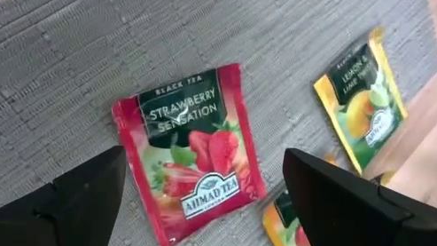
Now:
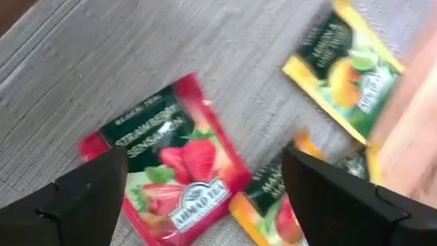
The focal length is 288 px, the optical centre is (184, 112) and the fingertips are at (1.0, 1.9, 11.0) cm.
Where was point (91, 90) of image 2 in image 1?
[139, 51]
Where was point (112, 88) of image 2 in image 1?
[160, 55]
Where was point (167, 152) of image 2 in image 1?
[196, 135]
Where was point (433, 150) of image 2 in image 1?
[423, 192]
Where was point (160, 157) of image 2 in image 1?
[188, 139]
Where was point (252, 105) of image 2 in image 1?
[278, 111]
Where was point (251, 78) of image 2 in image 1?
[285, 85]
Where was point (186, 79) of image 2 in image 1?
[231, 68]
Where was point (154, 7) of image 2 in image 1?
out of view
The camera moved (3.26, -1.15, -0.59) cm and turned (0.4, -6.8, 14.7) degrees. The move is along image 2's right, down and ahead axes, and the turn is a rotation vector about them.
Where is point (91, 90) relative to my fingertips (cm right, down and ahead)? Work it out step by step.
In image 1: (139, 51)
Lens distortion: small
Corrected for the turn = (139, 51) rotated by (-0.4, 6.8, -14.7) degrees = (160, 63)
Parallax in x = 160 − 91 = 69 px
Pixels from centre = 160 − 184 = -24 px
Depth = (focal length × move right − pixels from centre × move ahead) ÷ parallax = (288 × 3.26 − (-24) × (-0.59)) ÷ 69 = (938.88 − 14.16) ÷ 69 = 924.72 ÷ 69 = 13.4 cm
Right of the camera = (x − centre x) × depth ÷ focal length = (91 − 184) × 13.4 ÷ 288 = -4.3 cm
Down from the camera = (y − centre y) × depth ÷ focal length = (90 − 112) × 13.4 ÷ 288 = -1.0 cm
Offset = (right, down, depth) − fingertips = (-4.3, -1.0, 13.4) − (1.0, 1.9, 11.0) = (-5.3, -2.9, 2.4) cm
Between the fingers? no
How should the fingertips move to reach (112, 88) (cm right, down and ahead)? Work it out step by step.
In image 1: (160, 55)
Lens distortion: small
Corrected for the turn = (160, 55) rotated by (-0.4, 6.8, -14.7) degrees = (181, 61)
Parallax in x = 181 − 112 = 69 px
Pixels from centre = 181 − 184 = -3 px
Depth = (focal length × move right − pixels from centre × move ahead) ÷ parallax = (288 × 3.26 − (-3) × (-0.59)) ÷ 69 = (938.88 − 1.77) ÷ 69 = 937.11 ÷ 69 = 13.6 cm
Right of the camera = (x − centre x) × depth ÷ focal length = (112 − 184) × 13.6 ÷ 288 = -3.4 cm
Down from the camera = (y − centre y) × depth ÷ focal length = (88 − 112) × 13.6 ÷ 288 = -1.1 cm
Offset = (right, down, depth) − fingertips = (-3.4, -1.1, 13.6) − (1.0, 1.9, 11.0) = (-4.4, -3.0, 2.6) cm
Between the fingers? no
